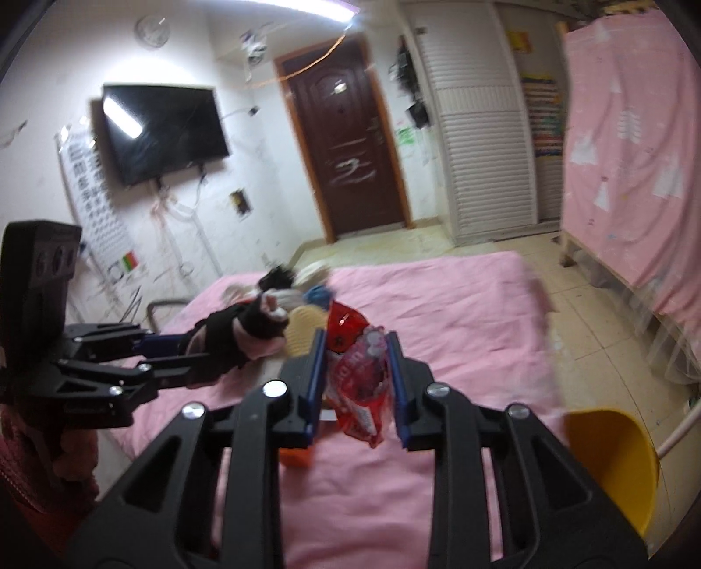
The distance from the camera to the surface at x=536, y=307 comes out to 0.24 metres.
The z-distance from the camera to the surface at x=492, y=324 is 0.23 metres.
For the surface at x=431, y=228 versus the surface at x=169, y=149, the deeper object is the surface at x=431, y=228.
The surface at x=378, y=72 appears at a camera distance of 1.91 metres.
